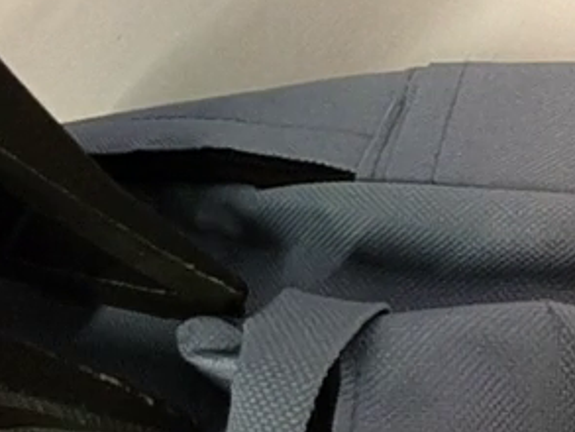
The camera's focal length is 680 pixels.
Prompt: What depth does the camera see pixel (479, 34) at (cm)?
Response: 23.4 centimeters.

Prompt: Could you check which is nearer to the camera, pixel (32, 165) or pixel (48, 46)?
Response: Pixel (32, 165).

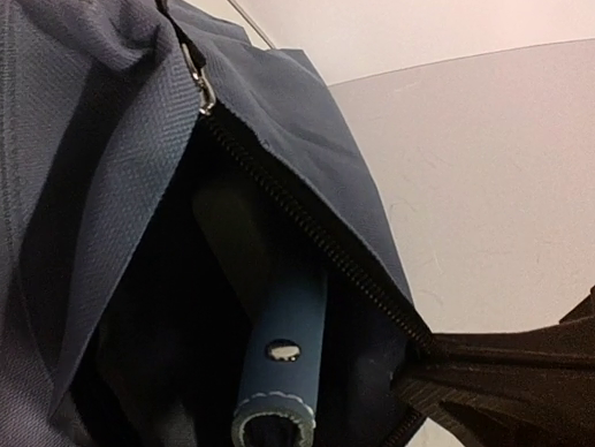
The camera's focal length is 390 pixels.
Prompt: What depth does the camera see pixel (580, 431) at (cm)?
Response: 7.8 centimeters.

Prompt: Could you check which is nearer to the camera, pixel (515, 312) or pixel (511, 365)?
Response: Pixel (511, 365).

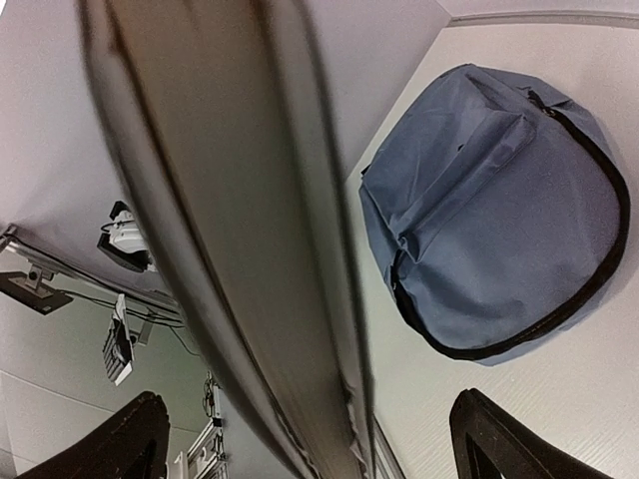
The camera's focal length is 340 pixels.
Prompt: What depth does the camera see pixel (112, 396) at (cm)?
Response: 144.4 centimeters.

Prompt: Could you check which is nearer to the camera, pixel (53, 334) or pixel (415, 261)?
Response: Pixel (415, 261).

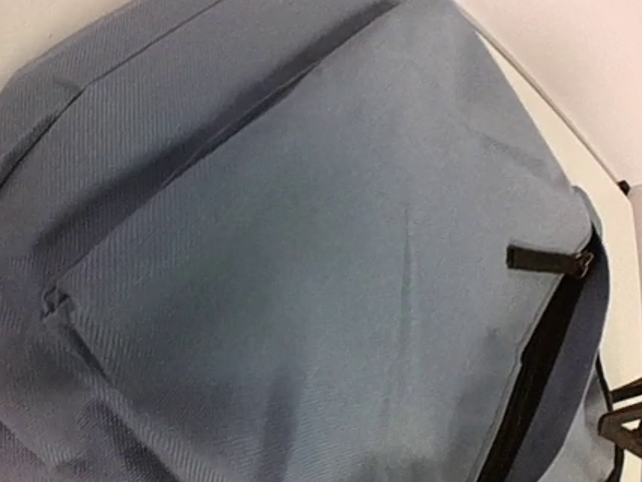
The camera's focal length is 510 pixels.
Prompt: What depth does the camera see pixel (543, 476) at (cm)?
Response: 16.6 centimeters.

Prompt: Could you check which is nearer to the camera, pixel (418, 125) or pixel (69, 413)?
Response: Pixel (69, 413).

